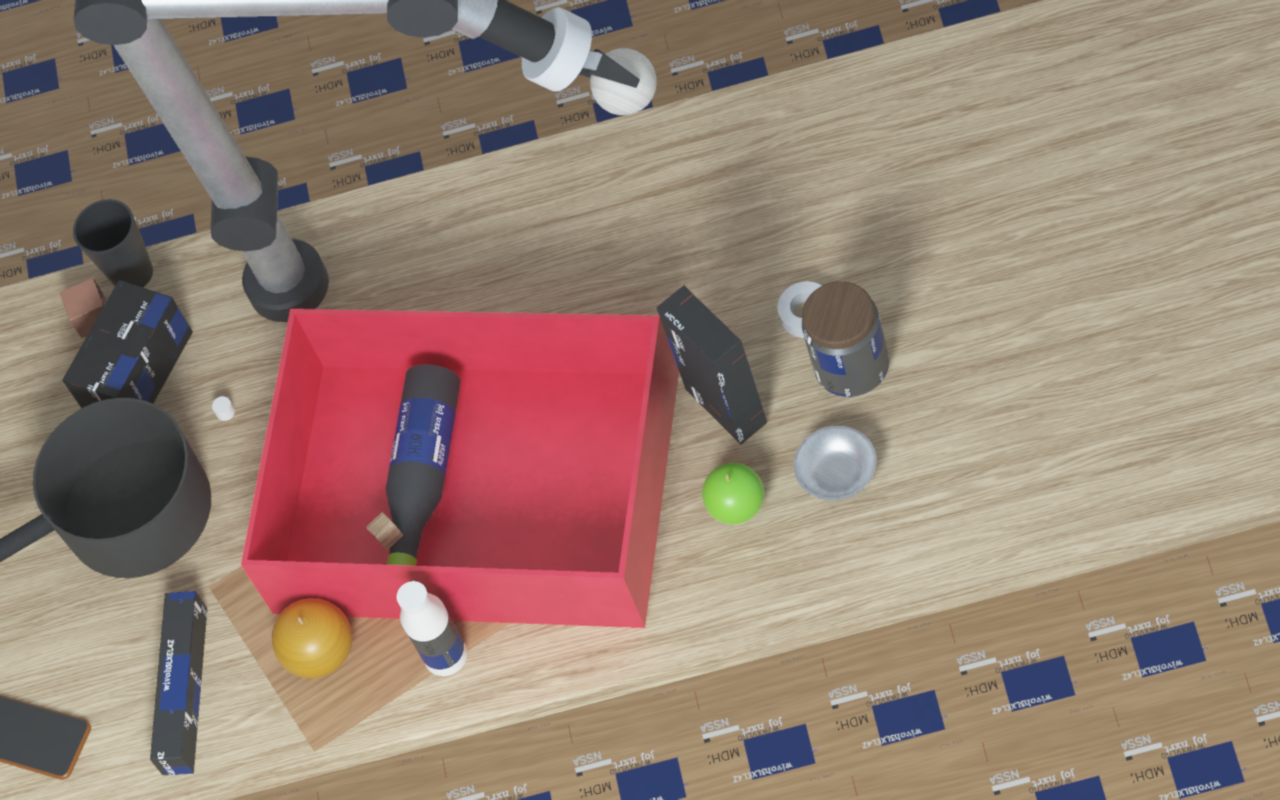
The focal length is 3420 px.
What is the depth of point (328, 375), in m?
3.71
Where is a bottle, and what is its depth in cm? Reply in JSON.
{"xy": [431, 630], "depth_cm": 342.4}
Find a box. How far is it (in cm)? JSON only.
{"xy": [179, 683], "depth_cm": 351.5}
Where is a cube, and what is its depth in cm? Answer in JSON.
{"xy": [83, 305], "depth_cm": 376.5}
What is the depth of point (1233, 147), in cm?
364.2
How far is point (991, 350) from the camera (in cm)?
357.8
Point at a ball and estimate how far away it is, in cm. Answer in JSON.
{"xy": [622, 93], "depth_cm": 340.6}
